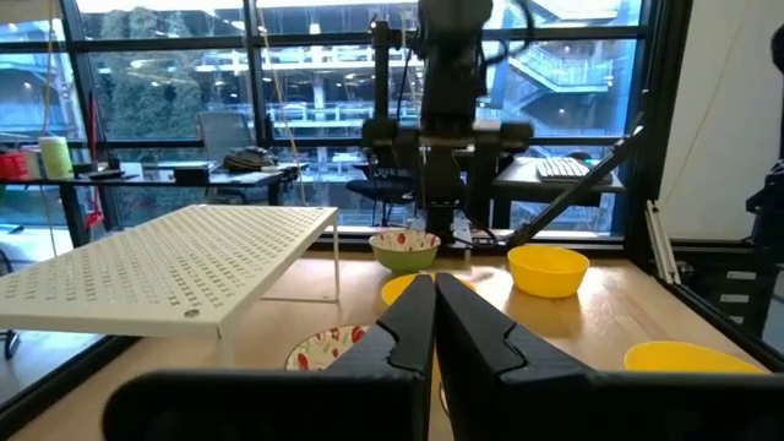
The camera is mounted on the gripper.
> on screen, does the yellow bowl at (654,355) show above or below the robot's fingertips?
Below
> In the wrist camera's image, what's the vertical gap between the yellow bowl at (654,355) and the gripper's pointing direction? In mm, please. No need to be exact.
Down 193 millimeters
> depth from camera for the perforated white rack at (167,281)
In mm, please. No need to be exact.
Approx. 309 millimeters
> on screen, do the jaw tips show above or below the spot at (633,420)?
Above
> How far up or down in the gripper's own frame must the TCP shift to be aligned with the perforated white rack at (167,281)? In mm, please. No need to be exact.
Down 92 millimeters
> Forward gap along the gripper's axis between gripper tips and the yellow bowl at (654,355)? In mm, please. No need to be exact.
Approx. 217 millimeters
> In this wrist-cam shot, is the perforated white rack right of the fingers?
No
